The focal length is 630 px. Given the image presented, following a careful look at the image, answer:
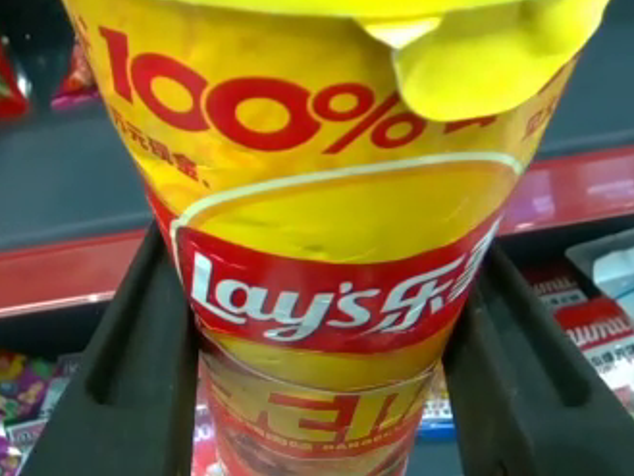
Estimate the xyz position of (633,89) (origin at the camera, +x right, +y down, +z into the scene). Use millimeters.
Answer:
(202, -95, 417)

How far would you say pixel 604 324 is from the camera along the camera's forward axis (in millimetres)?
736

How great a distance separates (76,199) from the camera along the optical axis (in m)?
0.393

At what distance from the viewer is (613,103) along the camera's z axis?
15.95 inches

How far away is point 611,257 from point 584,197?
435 mm

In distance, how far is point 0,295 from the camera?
37.2cm

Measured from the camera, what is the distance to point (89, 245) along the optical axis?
364 mm

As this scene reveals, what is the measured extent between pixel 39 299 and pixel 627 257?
0.679m

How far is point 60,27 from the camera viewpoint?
1.837 ft

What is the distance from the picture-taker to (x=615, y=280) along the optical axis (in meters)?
0.775

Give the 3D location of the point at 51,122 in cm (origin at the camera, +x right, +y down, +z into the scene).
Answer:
(-21.1, -9.1, 48.0)

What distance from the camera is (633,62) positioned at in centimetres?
44.3

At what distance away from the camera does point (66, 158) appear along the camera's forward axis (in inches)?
17.15

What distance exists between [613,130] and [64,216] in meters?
0.337

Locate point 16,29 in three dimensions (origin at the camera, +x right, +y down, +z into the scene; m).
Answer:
(-0.277, -0.192, 0.556)
